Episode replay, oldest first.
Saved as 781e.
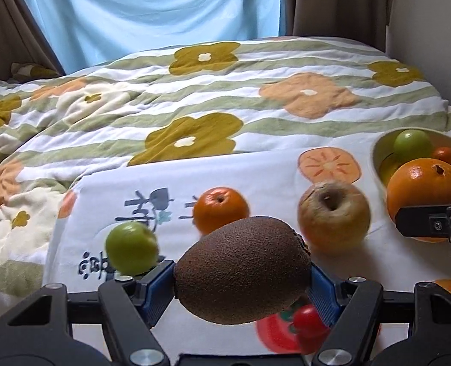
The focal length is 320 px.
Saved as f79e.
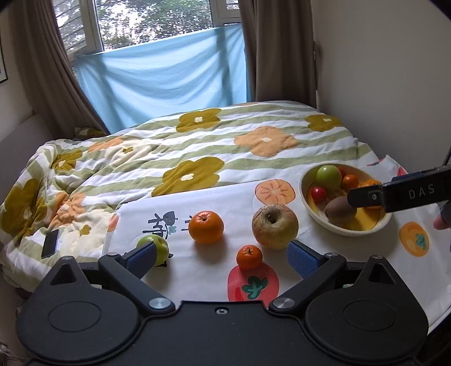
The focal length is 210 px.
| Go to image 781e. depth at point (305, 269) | 13 centimetres. |
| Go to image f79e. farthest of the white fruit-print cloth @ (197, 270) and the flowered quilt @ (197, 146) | The flowered quilt. |
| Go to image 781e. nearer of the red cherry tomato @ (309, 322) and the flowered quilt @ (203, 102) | The red cherry tomato. |
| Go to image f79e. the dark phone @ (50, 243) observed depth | 61 centimetres. |
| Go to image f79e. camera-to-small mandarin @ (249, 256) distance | 29 centimetres. |
